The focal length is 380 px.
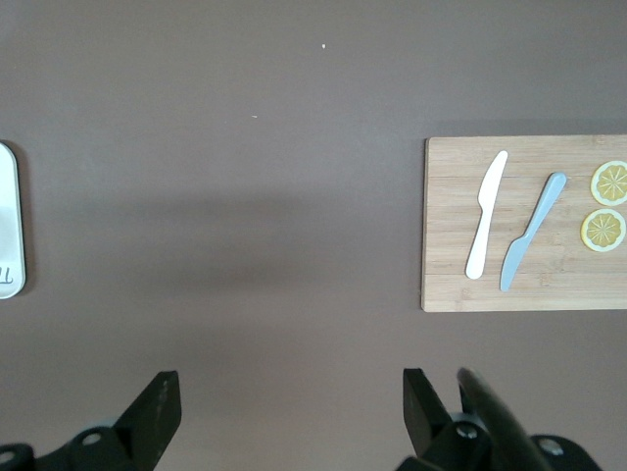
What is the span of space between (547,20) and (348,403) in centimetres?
58.9

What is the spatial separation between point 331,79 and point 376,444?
53.1cm

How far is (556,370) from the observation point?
554mm

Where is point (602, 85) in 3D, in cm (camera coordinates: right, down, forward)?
(37.7, -19.9, 49.5)

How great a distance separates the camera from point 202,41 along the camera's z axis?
0.490 metres

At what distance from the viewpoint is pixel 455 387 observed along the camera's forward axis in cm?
55.9

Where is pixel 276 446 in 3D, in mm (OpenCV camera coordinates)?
(-60, 320, 575)

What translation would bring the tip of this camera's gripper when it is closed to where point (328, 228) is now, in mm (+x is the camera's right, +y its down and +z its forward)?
(28, -72, 362)

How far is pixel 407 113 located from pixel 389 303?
26.3cm

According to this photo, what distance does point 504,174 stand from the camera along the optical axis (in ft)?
1.644

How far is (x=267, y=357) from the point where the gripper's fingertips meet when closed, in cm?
41.1

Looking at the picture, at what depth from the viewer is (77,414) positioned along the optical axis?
569 mm

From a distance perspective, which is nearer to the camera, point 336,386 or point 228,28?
point 228,28

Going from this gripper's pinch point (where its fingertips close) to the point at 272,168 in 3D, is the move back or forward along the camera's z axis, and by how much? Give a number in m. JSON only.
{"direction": "forward", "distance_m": 0.351}

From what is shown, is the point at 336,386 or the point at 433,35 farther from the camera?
the point at 336,386

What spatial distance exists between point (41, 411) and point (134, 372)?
160 millimetres

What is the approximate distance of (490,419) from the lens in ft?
0.359

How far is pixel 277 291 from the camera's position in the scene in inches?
21.24

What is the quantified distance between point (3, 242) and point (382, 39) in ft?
1.933

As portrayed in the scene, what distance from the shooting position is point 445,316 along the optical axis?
543 mm

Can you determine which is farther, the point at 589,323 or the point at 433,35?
the point at 589,323

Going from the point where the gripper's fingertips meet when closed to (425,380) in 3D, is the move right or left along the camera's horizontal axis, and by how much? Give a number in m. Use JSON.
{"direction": "right", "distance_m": 0.050}

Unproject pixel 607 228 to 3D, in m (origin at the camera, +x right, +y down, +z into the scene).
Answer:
(0.399, -0.012, 0.513)

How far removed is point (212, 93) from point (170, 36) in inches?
3.47

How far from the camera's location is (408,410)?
140 millimetres
